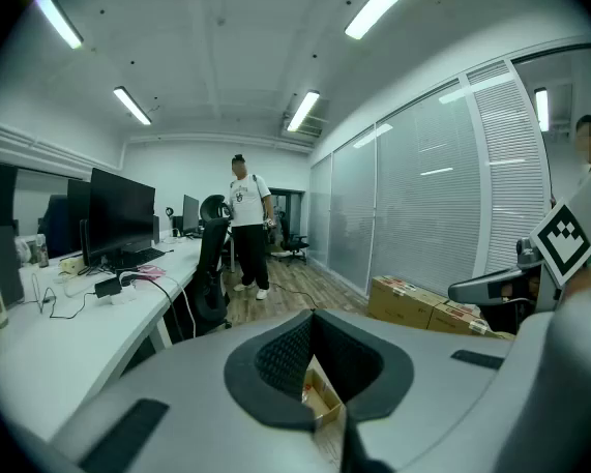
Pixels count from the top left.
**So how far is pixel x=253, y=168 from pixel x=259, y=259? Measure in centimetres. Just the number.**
252.4

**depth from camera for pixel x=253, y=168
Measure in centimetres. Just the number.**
347.5

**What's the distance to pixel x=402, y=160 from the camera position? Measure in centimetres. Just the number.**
135.4

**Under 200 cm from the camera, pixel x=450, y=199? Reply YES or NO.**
YES

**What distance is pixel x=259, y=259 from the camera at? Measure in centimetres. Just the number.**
189.6

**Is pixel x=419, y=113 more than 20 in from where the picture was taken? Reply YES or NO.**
YES

